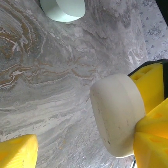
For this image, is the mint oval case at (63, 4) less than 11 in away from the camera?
Yes.
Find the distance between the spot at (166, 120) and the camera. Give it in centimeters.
Approximately 8.3 cm.
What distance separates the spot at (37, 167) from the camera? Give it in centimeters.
Approximately 13.9 cm.
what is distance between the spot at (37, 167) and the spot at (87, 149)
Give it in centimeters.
Approximately 8.4 cm.
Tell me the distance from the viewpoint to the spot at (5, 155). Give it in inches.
Approximately 2.7 in.
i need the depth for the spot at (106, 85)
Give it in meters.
Approximately 0.098 m.
